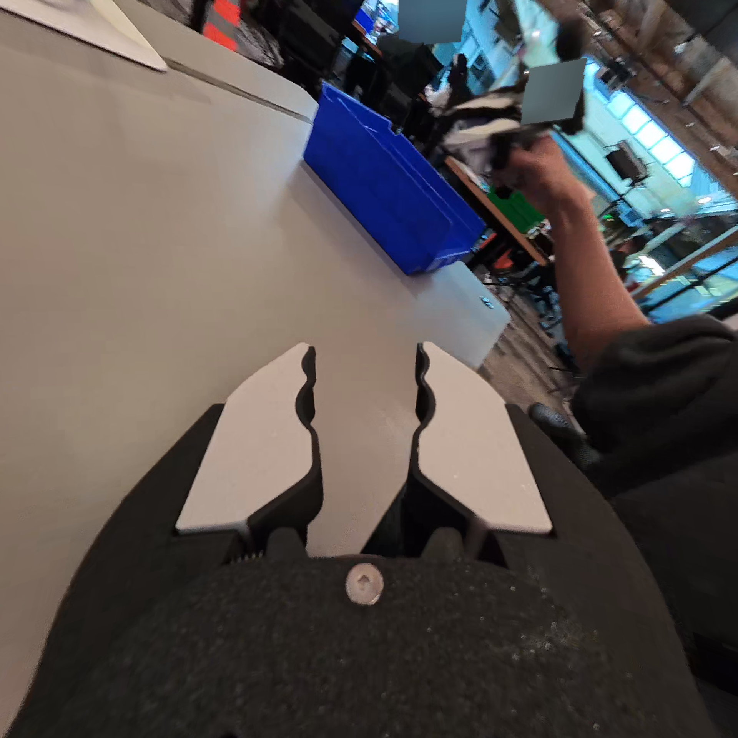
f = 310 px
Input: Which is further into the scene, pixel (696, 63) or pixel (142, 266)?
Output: pixel (696, 63)
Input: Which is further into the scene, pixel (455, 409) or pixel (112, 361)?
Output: pixel (112, 361)
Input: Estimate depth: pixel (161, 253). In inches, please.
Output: 9.3
